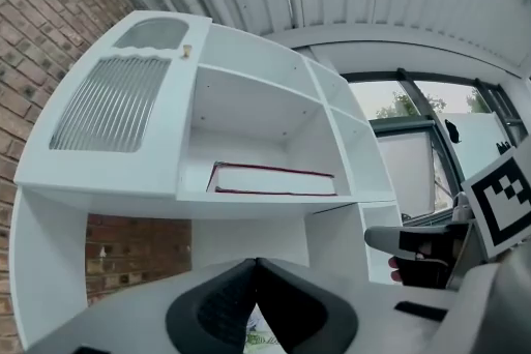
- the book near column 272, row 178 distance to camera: 28.8 centimetres
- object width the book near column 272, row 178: 5.2 centimetres
